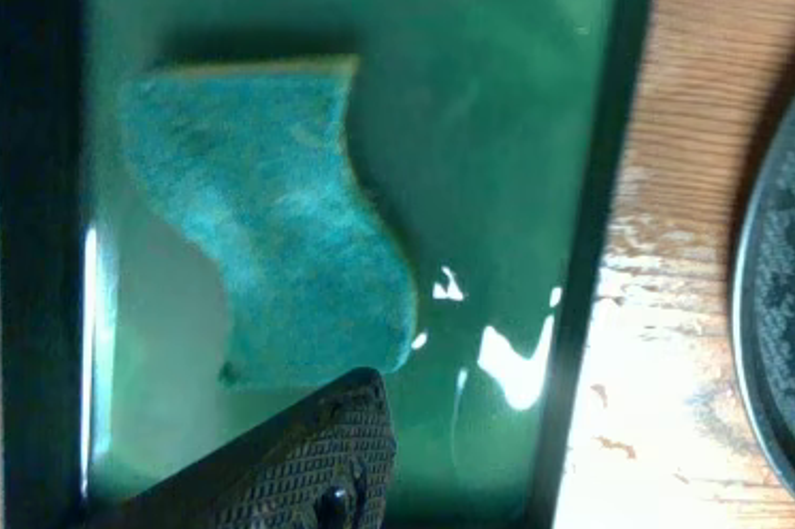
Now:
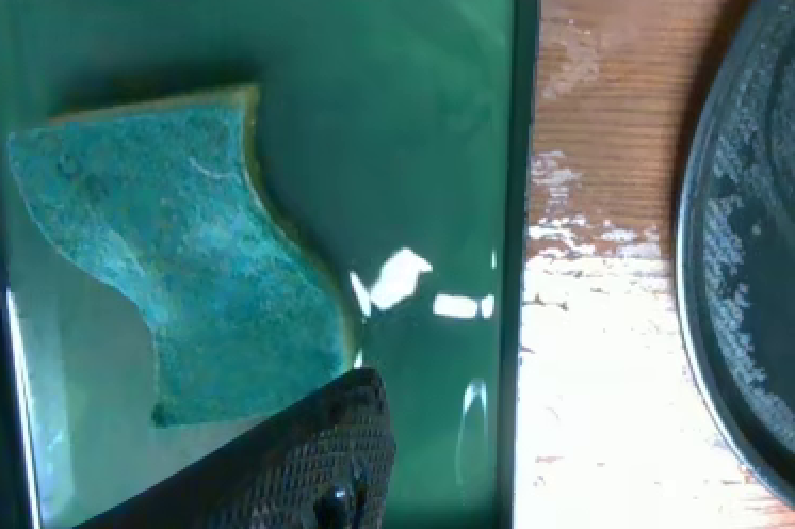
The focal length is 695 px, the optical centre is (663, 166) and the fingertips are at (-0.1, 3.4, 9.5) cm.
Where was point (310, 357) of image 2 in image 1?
[380, 330]
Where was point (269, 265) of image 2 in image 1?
[352, 236]
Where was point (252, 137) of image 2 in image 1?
[349, 108]
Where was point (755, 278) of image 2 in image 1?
out of view
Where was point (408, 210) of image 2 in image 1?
[487, 194]
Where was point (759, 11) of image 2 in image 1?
out of view
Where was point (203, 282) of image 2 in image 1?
[289, 246]
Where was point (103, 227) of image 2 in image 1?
[199, 183]
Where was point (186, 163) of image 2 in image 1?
[288, 129]
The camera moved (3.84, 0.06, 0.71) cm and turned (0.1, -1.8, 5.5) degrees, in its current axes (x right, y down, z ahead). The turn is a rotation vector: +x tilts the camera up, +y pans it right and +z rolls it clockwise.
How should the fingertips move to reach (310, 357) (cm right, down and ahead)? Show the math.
In image 1: (380, 330)
Lens distortion: small
Without the rotation = (380, 330) rotated by (-0.1, 1.8, -5.5) degrees = (422, 354)
Shift in x = 422 - 310 = 112 px
Pixels from centre = 422 - 663 = -241 px
Depth = (focal length × move right - pixels from centre × move ahead) / shift = (695 × 3.84 - (-241) × 0.71) / 112 = (2668.8 - (-171.11)) / 112 = 2839.91 / 112 = 25.4 cm
Right of the camera = (x - centre x) × depth / focal length = (310 - 663) × 25.4 / 695 = -12.9 cm
Down from the camera = (y - centre y) × depth / focal length = (357 - 166) × 25.4 / 695 = 7.0 cm
From the fingertips = (right, down, depth) - fingertips = (-12.9, 7.0, 25.4) - (-0.1, 3.4, 9.5) = (-12.8, 3.6, 15.9) cm
Between the fingers? no
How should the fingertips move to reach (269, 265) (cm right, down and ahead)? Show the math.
In image 1: (352, 236)
Lens distortion: small
Without the rotation = (352, 236) rotated by (-0.1, 1.8, -5.5) degrees = (386, 264)
Shift in x = 386 - 269 = 117 px
Pixels from centre = 386 - 663 = -277 px
Depth = (focal length × move right - pixels from centre × move ahead) / shift = (695 × 3.84 - (-277) × 0.71) / 117 = (2668.8 - (-196.67)) / 117 = 2865.47 / 117 = 24.5 cm
Right of the camera = (x - centre x) × depth / focal length = (269 - 663) × 24.5 / 695 = -13.9 cm
Down from the camera = (y - centre y) × depth / focal length = (265 - 166) × 24.5 / 695 = 3.5 cm
From the fingertips = (right, down, depth) - fingertips = (-13.9, 3.5, 24.5) - (-0.1, 3.4, 9.5) = (-13.8, 0.1, 15.0) cm
Between the fingers? no
